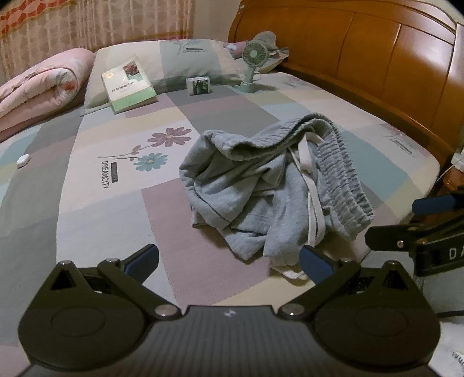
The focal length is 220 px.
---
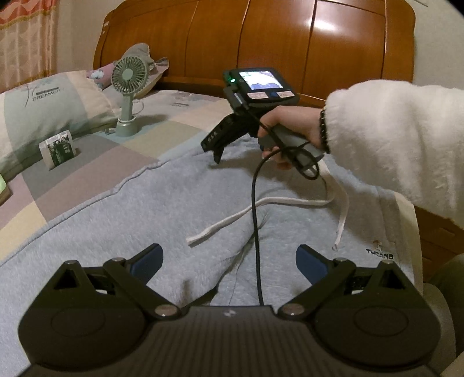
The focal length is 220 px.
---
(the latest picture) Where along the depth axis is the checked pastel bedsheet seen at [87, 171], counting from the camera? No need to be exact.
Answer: 36 cm.
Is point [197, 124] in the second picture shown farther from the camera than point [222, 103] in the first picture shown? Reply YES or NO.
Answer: NO.
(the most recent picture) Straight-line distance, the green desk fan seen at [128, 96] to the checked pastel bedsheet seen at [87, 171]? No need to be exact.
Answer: 22 cm.
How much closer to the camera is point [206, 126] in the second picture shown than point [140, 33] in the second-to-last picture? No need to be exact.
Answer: 113 cm.
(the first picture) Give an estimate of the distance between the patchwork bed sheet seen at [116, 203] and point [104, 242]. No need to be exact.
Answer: 8 cm.
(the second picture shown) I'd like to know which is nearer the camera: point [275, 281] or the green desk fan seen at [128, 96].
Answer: Point [275, 281].
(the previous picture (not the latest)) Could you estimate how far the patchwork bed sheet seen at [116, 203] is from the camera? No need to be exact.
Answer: 33 cm.
